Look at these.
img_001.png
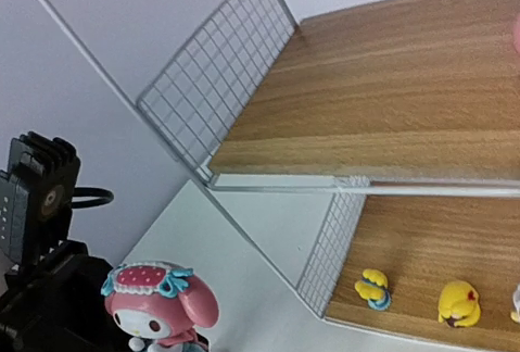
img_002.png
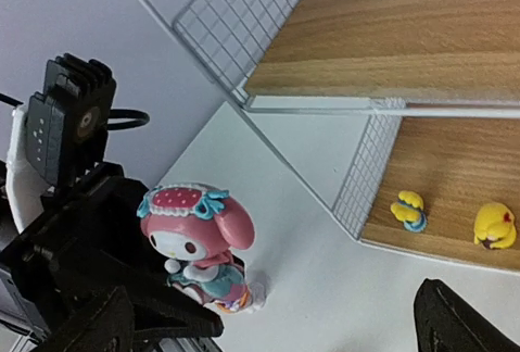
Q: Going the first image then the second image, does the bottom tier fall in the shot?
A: No.
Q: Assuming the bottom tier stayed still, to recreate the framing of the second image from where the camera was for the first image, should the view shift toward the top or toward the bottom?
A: Toward the bottom.
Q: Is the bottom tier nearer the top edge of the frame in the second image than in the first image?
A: Yes.
